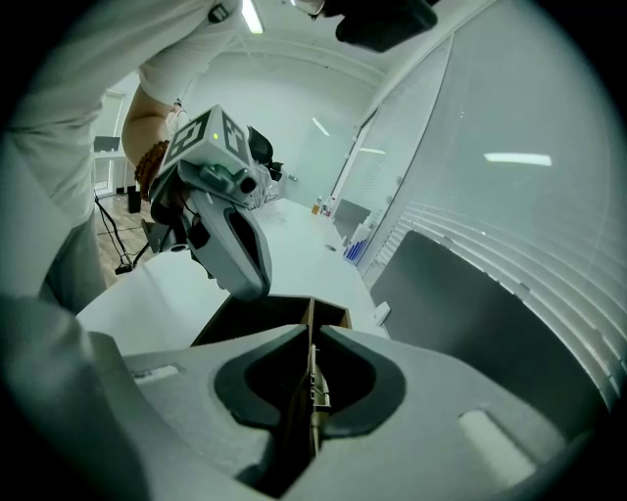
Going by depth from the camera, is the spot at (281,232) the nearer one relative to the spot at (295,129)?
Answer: Yep
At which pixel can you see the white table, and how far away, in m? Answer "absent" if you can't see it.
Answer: (293,245), 0.65 meters
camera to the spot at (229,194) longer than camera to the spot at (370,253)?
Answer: Nope
